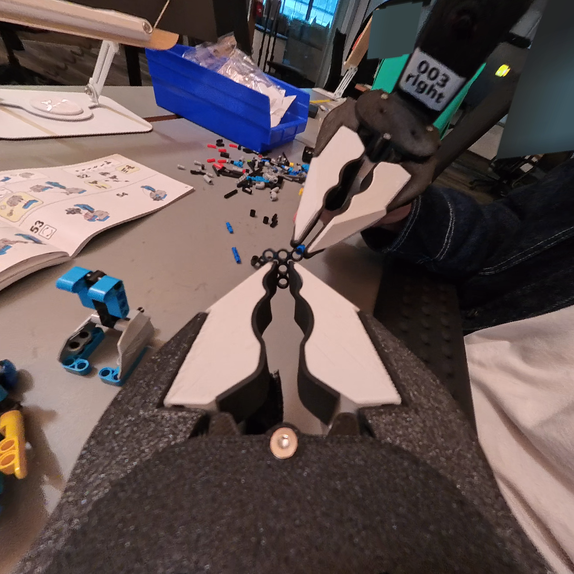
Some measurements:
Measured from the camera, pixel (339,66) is 269.3 centimetres away.
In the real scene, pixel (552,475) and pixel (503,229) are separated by 24.5 centimetres, point to point.
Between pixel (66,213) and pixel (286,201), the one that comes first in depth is pixel (66,213).
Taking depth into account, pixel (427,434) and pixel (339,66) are 367.5 centimetres apart.
